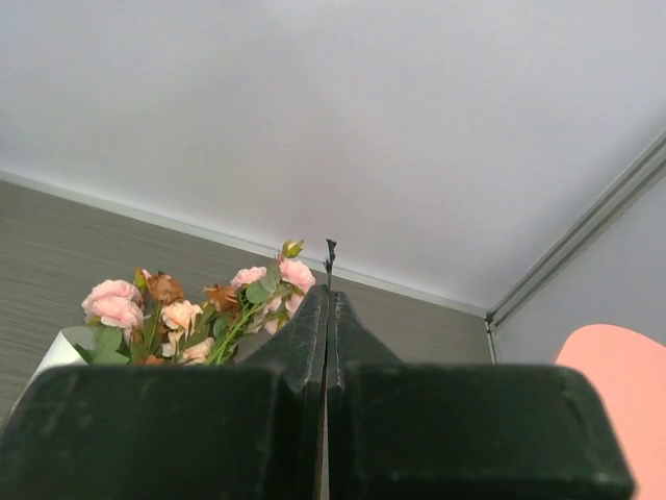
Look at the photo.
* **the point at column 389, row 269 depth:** 81.7 centimeters
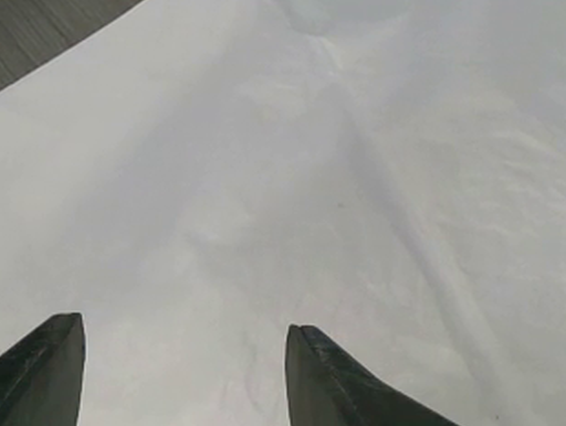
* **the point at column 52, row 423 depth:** 11.3 centimeters
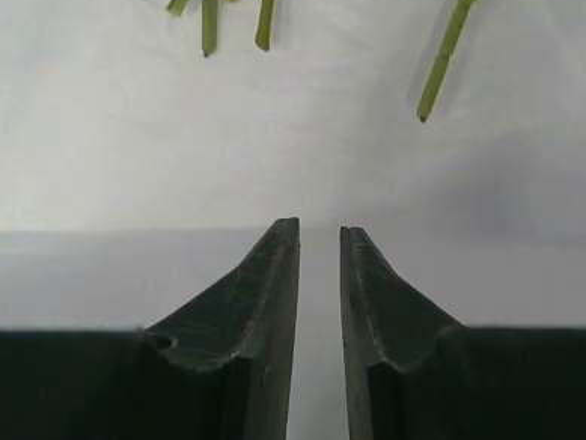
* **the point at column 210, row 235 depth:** 25.1 centimeters
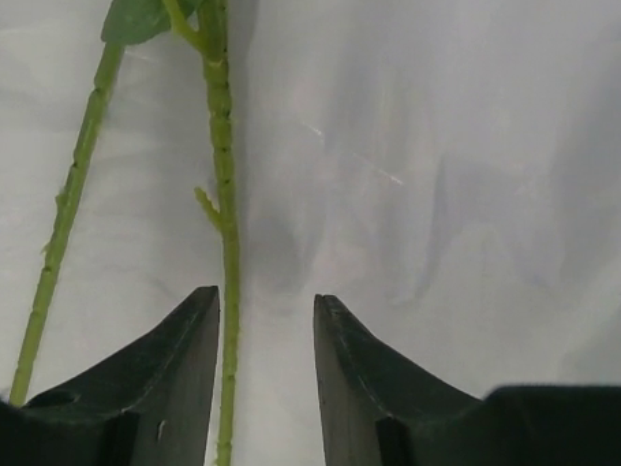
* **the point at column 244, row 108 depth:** 15.6 centimeters
